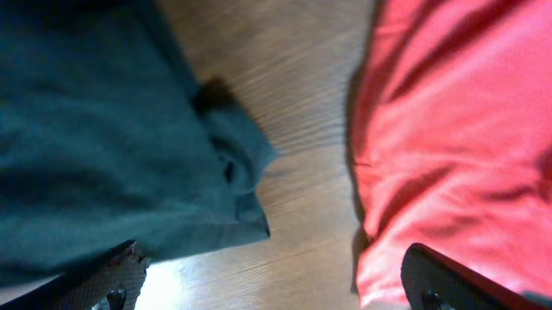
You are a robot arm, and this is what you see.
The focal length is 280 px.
[request] how much further does the gripper need to advance to be level with the cloth @ <129, 166>
Measure in cm. Number only.
[reply] 8.6
[request] Which way to the cloth @ <129, 166> from the tool tip, left or right?
[reply] left
